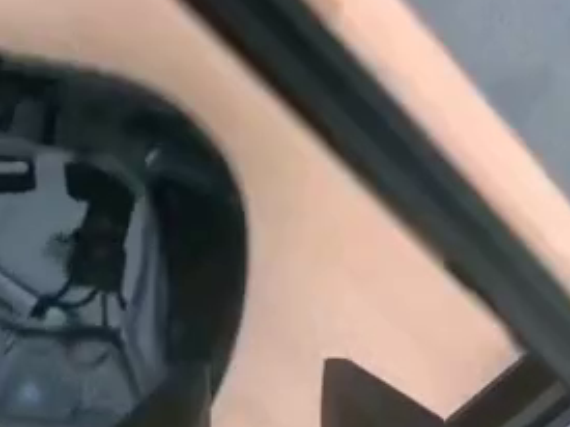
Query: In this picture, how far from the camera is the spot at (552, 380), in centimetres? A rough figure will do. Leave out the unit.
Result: 24
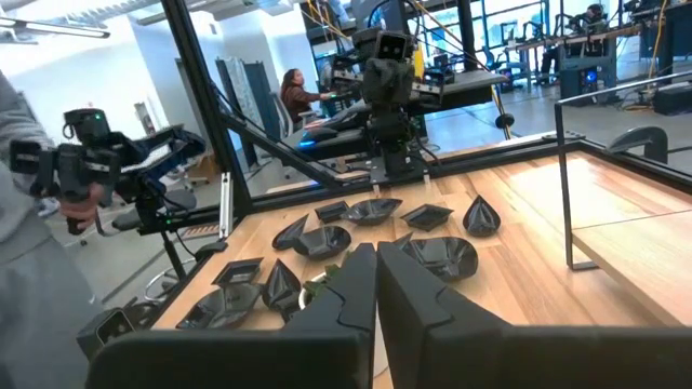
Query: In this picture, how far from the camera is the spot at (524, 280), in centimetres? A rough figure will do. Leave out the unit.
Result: 38
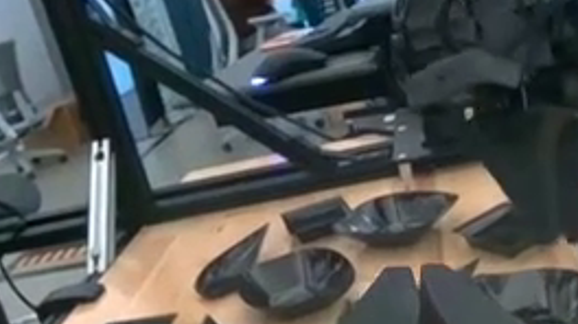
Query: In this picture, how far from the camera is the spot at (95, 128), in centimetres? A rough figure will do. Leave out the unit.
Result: 80
